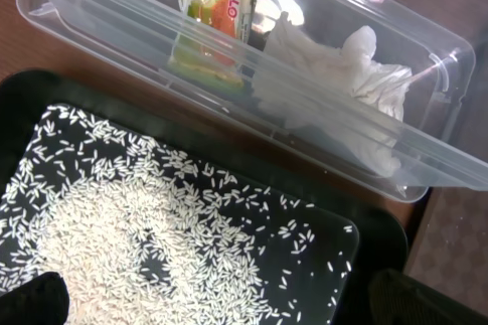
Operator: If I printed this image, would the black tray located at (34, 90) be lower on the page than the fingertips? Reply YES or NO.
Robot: NO
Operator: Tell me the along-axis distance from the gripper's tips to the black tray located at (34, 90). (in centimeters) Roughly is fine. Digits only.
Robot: 14
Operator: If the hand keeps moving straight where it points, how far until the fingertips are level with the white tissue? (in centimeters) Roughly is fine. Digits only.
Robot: 15
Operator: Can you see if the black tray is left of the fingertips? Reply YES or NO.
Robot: YES
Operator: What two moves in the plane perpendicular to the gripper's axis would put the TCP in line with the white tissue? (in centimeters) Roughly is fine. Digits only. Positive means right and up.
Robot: (10, 3)
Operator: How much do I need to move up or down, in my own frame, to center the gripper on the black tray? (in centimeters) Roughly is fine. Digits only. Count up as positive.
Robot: 3
